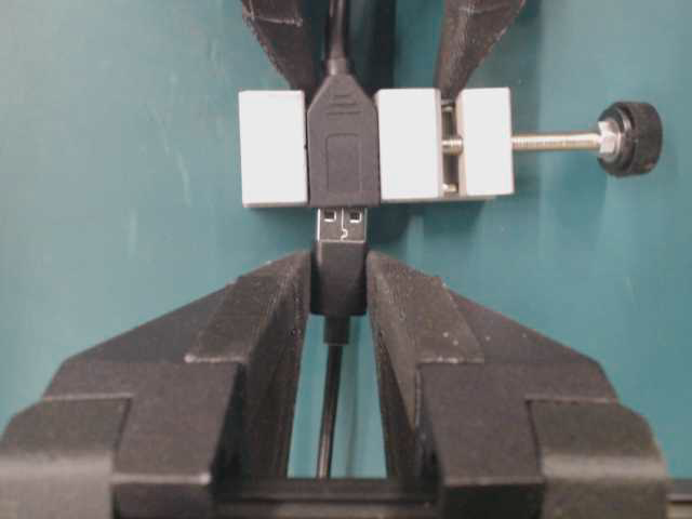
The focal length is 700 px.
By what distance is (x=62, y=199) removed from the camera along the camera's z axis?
17.1 cm

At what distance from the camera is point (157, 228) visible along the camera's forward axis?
0.574 feet

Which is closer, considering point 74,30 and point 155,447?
point 155,447

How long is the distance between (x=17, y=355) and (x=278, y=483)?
0.123m

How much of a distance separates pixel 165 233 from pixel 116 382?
0.104 meters

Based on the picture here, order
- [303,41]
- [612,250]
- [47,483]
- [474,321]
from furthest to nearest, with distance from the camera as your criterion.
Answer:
[612,250] > [303,41] > [474,321] > [47,483]

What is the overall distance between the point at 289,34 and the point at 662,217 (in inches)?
4.64

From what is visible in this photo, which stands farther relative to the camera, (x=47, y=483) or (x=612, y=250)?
(x=612, y=250)

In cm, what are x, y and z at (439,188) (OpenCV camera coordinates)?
(2.2, -1.8, 15.7)

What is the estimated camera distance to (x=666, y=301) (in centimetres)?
19.6

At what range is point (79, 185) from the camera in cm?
17.2

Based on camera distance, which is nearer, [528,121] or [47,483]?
[47,483]

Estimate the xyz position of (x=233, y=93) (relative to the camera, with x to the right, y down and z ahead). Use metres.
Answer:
(-0.027, -0.044, 0.177)

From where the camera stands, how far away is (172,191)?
17.5cm

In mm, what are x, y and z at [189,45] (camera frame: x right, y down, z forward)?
(-38, -56, 175)

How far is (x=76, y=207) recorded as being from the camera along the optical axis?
0.172m

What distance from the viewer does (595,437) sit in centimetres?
6.9

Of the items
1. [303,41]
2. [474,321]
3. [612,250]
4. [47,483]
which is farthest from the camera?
[612,250]

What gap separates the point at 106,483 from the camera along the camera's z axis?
63mm

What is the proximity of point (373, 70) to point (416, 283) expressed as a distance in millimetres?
79

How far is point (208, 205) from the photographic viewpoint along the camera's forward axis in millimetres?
177

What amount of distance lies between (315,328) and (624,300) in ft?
0.283
